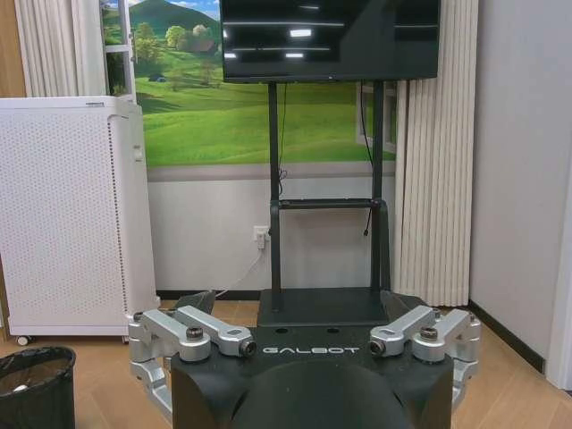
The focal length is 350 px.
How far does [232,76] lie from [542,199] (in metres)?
1.343

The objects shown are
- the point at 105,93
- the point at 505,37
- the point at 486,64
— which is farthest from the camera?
the point at 105,93

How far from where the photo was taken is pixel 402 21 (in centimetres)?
152.2

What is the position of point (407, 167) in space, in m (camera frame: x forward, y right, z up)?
(1.718, 0.623, 0.247)

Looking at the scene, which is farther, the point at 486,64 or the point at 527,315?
the point at 486,64

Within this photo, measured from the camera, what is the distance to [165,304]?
1830 mm

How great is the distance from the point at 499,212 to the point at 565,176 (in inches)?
15.48

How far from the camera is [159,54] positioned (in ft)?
5.984

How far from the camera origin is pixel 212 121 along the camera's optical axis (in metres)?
1.870

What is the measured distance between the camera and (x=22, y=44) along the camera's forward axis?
66.77 inches

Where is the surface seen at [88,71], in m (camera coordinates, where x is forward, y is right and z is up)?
(1.704, -0.944, 0.716)

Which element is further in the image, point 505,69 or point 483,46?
point 483,46

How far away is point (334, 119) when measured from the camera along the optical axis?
1837mm

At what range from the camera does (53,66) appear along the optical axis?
1.705 meters

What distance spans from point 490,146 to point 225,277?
150.9 cm

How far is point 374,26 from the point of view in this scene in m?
1.527

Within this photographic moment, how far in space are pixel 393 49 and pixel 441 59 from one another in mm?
272

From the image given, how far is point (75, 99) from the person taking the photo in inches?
53.55

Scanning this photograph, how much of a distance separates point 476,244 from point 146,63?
76.63 inches

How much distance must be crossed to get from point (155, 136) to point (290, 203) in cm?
83.8

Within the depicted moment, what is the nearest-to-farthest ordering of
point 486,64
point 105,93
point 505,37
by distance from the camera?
point 505,37
point 486,64
point 105,93

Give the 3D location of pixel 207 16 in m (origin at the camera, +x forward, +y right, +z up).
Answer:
(1.781, -0.377, 1.032)

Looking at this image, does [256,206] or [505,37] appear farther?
[256,206]
